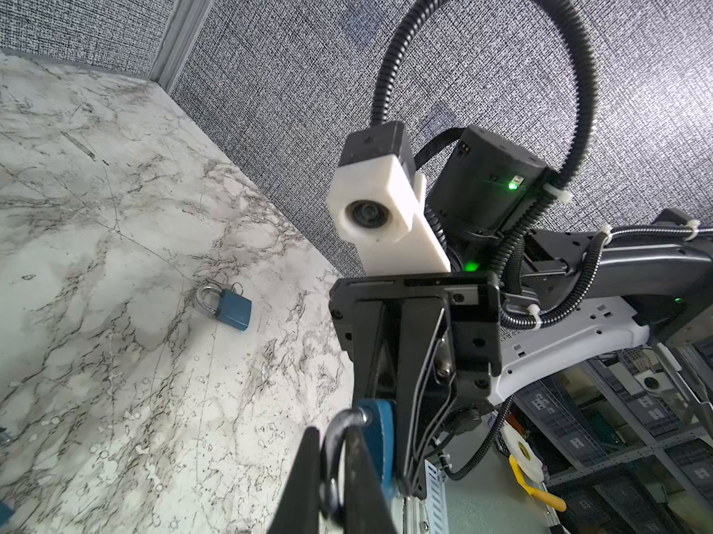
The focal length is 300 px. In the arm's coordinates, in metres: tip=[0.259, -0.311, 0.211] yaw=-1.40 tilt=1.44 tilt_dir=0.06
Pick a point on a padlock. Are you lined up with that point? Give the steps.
Padlock: pixel (231, 312)
Going straight down, the gripper lands at: (326, 446)
Offset right in the image ≈ 0.015 m, ignoring height (the point only appears left of the landing spot because of the viewpoint)
Offset up in the image ≈ 0.225 m
Image right, in the arm's axes = (cos(yaw), sin(yaw)) = (cos(-1.40), sin(-1.40)) = (0.170, -0.985)
Image up, in the arm's axes = (-sin(yaw), cos(yaw)) = (0.985, 0.170)
Move = offset right × image right + offset up × image up = 0.015 × (0.170, -0.985) + 0.225 × (0.985, 0.170) = (0.224, 0.023) m
Goal = tip + move = (0.259, -0.311) + (0.224, 0.023) = (0.483, -0.288) m
Distance to move = √(0.224² + 0.023²) = 0.225 m
Lined up (within 0.02 m)? 0.225 ≥ 0.02, so no
